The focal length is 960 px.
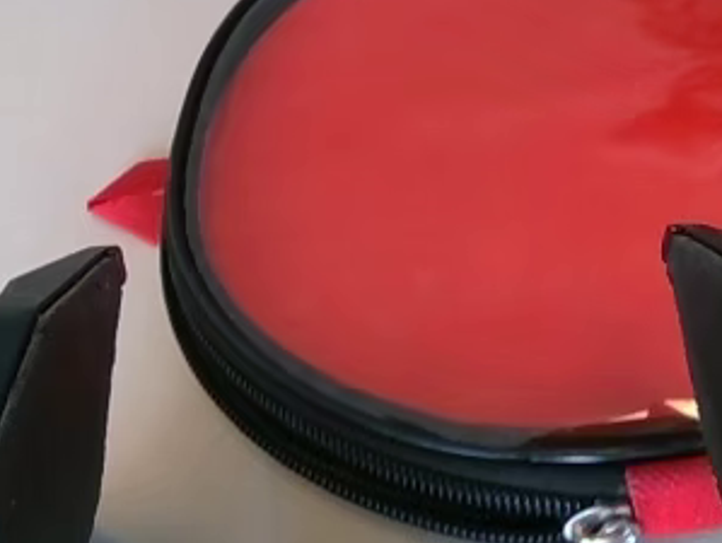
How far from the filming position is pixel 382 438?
17.1cm

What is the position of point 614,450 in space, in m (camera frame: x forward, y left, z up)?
(0.161, -0.042, -0.030)

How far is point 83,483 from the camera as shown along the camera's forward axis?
0.342 feet

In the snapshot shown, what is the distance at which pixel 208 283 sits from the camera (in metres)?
0.198

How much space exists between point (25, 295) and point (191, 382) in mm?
104

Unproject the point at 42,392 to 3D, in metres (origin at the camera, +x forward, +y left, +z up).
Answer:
(0.093, 0.031, -0.012)

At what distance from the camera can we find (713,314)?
0.110 m

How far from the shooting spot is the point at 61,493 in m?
0.097

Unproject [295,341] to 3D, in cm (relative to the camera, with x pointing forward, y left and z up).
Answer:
(19.2, 1.3, -1.4)

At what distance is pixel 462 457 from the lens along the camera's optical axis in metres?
0.166

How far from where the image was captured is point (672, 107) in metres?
0.206

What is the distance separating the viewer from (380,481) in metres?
0.173

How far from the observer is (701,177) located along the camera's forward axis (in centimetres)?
19.7

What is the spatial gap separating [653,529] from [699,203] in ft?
0.226
